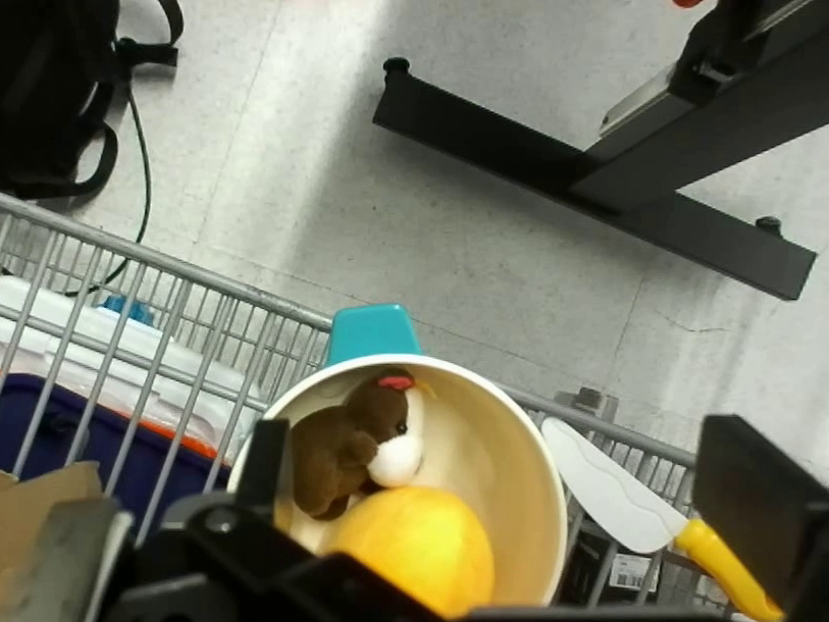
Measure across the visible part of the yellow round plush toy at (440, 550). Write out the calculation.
Real span ≈ 5.9 cm
Opposite edges: (355, 505), (495, 580)
Span in pixels = √((495 - 355)² + (580 - 505)²) = 159 px
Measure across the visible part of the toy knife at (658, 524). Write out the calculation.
Real span ≈ 2.5 cm
Opposite edges: (638, 553), (672, 505)
Span in pixels = √((672 - 638)² + (553 - 505)²) = 59 px
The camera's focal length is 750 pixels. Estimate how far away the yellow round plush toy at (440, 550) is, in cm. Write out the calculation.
Distance = focal length · real span / span in pixels = 750 · 5.9 / 159 = 27.8 cm
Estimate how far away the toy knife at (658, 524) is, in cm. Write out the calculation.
Distance = focal length · real span / span in pixels = 750 · 2.5 / 59 = 31.8 cm
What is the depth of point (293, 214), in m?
1.04
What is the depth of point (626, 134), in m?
0.77
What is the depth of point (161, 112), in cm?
102.7
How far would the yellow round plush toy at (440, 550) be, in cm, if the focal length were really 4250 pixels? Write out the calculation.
Distance = focal length · real span / span in pixels = 4250 · 5.9 / 159 = 157.7 cm
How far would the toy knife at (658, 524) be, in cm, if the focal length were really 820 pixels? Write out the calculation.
Distance = focal length · real span / span in pixels = 820 · 2.5 / 59 = 34.7 cm
